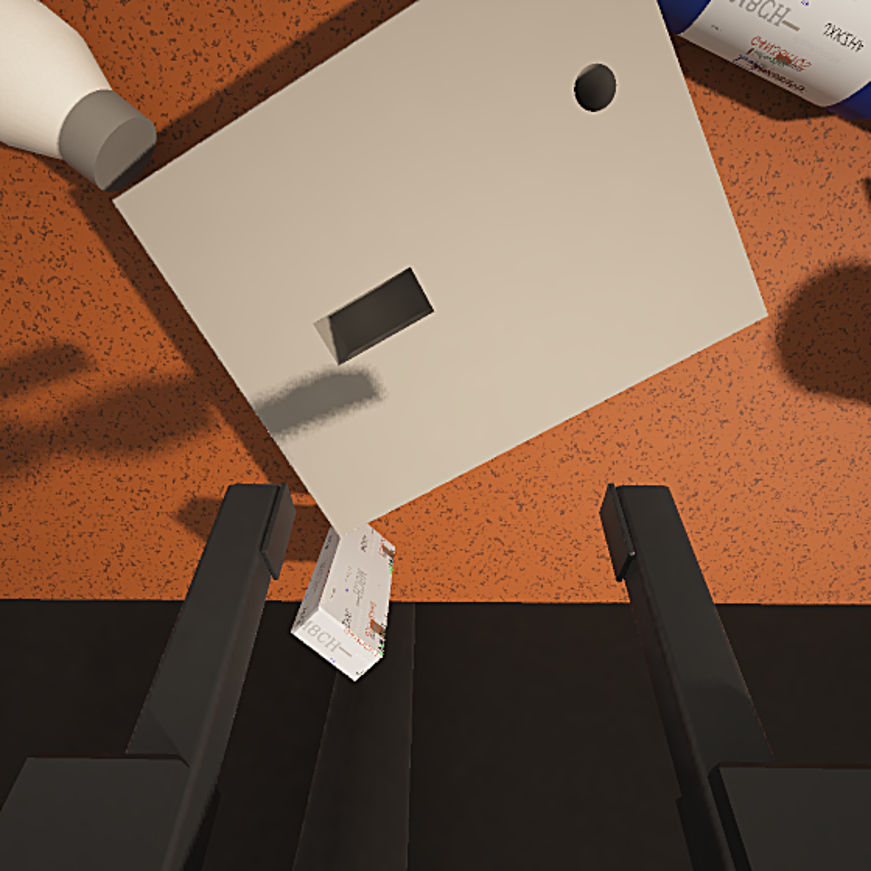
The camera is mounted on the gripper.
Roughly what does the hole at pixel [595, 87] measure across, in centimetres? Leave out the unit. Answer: 1.4
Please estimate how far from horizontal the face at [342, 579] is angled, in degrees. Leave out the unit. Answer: 90
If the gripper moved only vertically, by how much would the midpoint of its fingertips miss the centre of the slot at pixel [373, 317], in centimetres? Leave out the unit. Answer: 4.3
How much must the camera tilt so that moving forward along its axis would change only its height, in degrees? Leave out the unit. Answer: 17
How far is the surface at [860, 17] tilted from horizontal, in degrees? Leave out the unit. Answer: 33
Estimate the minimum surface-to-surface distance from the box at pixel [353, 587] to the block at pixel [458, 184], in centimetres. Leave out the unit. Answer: 0.5
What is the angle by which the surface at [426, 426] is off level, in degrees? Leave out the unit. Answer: 0
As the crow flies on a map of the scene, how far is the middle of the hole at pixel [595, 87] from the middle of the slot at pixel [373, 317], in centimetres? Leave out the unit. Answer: 10.3
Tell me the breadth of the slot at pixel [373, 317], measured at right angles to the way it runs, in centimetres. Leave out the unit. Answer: 1.8
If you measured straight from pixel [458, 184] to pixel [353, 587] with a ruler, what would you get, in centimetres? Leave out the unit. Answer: 15.1
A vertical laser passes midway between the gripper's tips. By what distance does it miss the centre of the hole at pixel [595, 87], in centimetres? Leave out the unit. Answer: 11.9
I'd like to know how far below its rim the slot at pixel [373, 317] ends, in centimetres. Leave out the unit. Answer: 3.3
